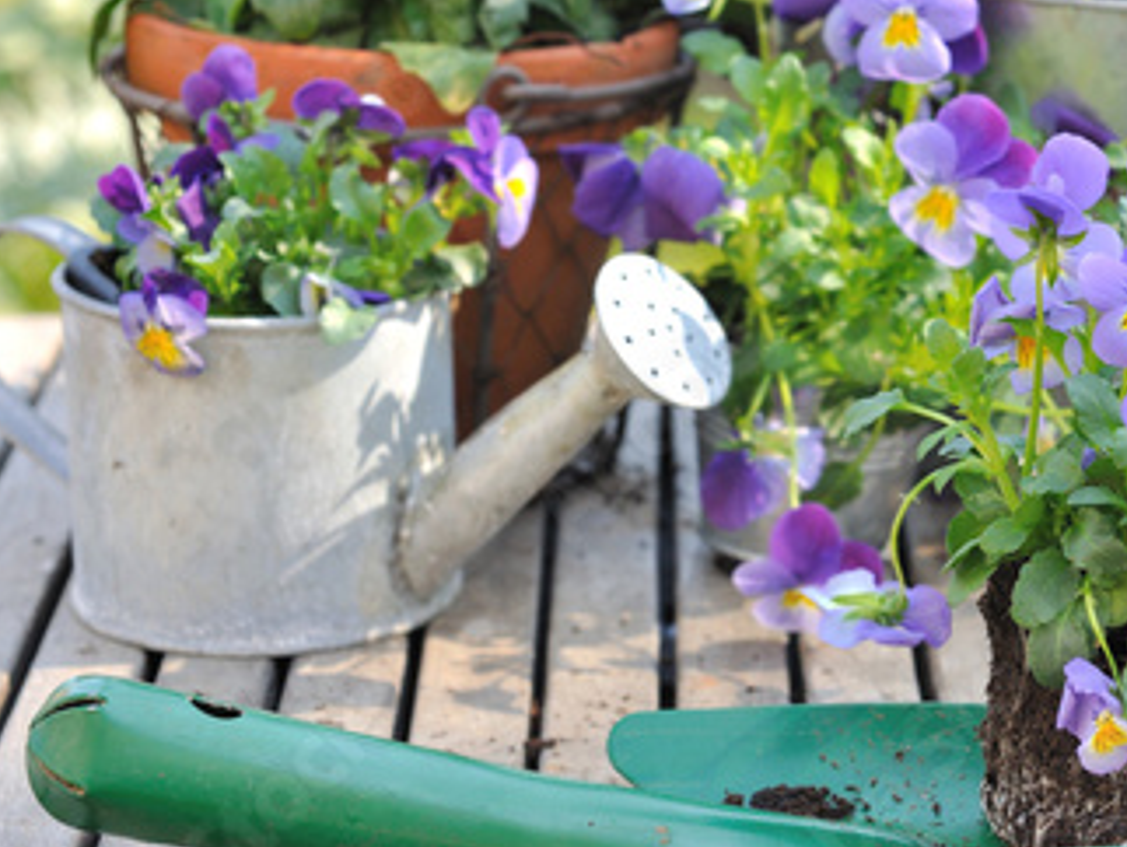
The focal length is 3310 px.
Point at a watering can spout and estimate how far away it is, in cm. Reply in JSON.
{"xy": [565, 414], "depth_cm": 74.2}
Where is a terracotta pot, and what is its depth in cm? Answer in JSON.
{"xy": [526, 103], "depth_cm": 78.9}
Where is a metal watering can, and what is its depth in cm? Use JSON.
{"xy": [302, 449], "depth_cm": 73.3}
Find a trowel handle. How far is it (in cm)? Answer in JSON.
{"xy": [390, 803], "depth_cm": 63.6}
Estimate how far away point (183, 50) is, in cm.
80.1
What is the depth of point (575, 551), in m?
0.816
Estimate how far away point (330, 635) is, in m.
0.752
